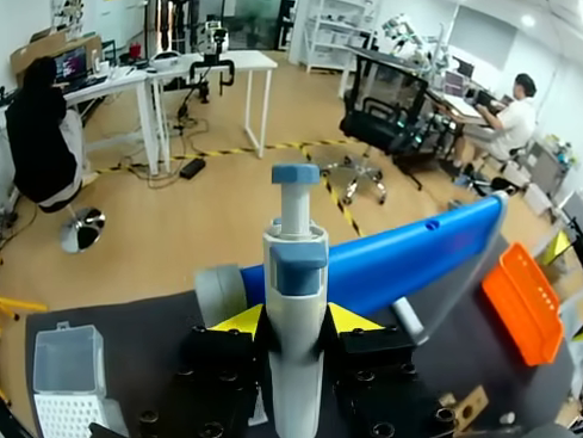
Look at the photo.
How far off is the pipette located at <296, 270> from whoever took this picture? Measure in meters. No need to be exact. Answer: 0.08m
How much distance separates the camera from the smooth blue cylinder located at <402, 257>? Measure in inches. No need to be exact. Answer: 6in
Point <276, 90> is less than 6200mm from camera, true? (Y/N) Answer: Y
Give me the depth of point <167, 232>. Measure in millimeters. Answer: 1342mm
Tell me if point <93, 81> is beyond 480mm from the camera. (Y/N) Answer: Y
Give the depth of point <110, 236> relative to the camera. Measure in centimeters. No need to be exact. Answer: 124cm
